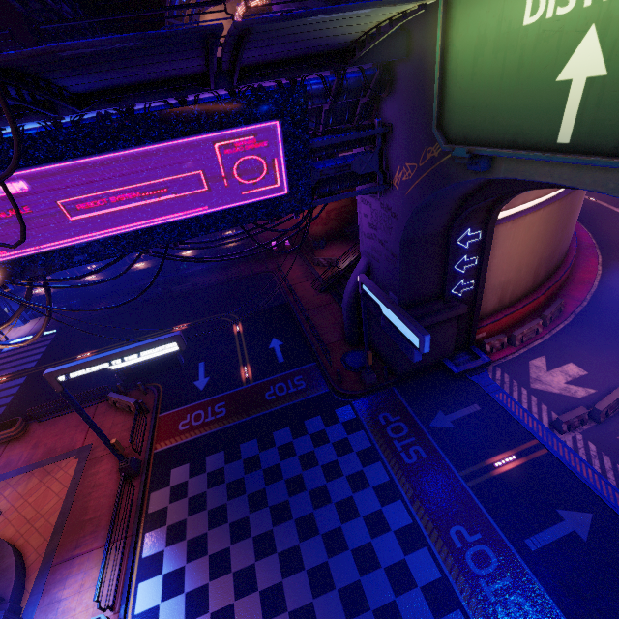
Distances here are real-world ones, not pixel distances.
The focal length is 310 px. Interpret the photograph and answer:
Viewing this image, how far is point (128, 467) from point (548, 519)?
61.2ft

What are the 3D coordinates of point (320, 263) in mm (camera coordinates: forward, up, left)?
(32500, 4824, -1168)

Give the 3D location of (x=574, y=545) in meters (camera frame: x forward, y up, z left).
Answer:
(11.09, -8.47, -9.48)

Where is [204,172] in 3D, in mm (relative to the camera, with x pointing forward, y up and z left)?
(10555, 4667, 3579)

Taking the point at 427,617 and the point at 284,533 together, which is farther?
the point at 284,533

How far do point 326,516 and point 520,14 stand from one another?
54.3 feet

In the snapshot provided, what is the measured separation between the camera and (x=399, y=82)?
11086mm

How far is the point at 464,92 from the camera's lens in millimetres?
7832

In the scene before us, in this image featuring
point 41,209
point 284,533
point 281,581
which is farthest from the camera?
point 284,533

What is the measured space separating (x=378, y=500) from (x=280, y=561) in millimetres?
4570

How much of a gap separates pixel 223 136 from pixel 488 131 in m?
7.62

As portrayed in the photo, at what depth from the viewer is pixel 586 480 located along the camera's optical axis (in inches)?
499

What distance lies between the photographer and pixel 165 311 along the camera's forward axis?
3027 cm

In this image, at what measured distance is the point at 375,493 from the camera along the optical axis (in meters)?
13.6

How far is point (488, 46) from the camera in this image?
22.6 feet

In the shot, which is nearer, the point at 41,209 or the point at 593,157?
the point at 593,157

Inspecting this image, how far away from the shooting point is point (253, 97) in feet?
31.0

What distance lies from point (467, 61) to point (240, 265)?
31268 mm

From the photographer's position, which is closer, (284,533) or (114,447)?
(284,533)

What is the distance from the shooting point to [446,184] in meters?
10.3

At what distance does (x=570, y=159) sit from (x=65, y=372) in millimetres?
16896

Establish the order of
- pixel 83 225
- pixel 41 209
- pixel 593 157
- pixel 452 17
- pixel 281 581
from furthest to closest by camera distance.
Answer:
pixel 281 581, pixel 83 225, pixel 41 209, pixel 452 17, pixel 593 157

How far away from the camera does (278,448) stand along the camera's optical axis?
1614cm
